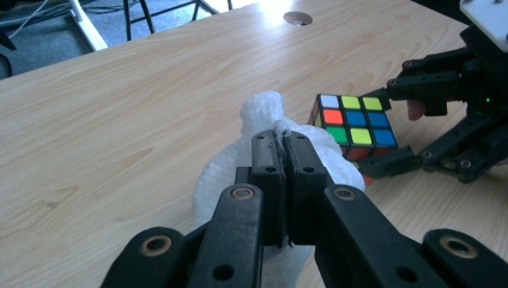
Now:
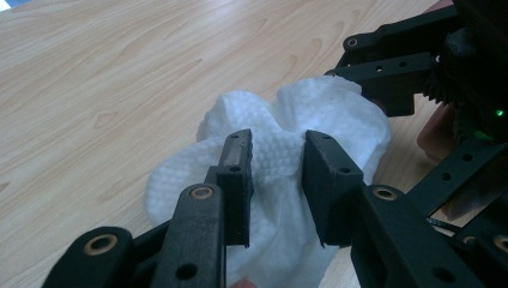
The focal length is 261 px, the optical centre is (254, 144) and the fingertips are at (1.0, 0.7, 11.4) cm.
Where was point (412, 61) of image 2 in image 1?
[444, 75]
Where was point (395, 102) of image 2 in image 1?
[433, 103]
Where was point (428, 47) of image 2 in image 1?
[455, 68]
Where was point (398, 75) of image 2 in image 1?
[435, 83]
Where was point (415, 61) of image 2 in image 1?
[446, 75]
